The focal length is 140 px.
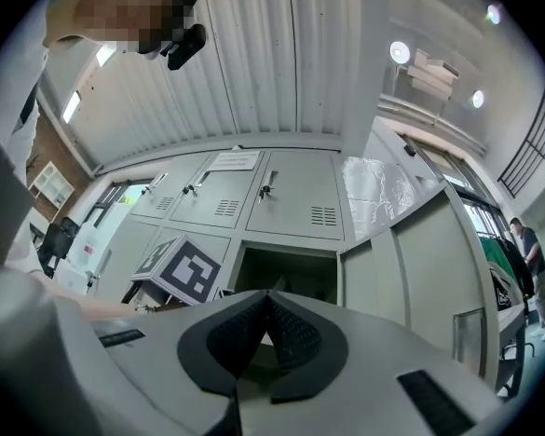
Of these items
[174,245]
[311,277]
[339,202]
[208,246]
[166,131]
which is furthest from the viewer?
[166,131]

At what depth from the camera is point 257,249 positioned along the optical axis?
1.185 ft

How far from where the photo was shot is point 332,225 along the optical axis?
1.166 ft

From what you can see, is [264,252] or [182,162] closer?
[264,252]

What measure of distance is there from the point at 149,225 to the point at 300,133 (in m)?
1.609

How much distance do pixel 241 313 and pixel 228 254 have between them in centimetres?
27.5

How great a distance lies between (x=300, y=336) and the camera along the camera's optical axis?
0.067 meters

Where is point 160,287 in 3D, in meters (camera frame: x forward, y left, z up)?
(0.096, 0.097, -0.061)

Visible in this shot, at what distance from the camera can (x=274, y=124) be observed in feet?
4.663

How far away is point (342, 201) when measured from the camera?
399 mm

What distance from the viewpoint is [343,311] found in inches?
2.85

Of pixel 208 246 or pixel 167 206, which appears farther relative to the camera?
pixel 167 206

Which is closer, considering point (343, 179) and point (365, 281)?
point (365, 281)

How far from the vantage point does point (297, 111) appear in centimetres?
126.0

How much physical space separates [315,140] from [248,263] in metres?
1.438

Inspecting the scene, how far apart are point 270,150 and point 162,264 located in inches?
24.24

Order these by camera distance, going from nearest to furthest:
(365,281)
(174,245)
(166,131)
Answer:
(174,245) → (365,281) → (166,131)

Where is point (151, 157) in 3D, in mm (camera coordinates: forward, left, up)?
(1733, 1941, 974)

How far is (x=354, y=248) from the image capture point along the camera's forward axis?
0.265 m

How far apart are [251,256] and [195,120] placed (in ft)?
6.320

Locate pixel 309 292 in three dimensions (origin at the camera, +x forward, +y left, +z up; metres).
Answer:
(0.609, -0.177, -0.349)

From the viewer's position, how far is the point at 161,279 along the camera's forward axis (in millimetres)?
98

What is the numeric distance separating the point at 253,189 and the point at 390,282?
42.5 cm
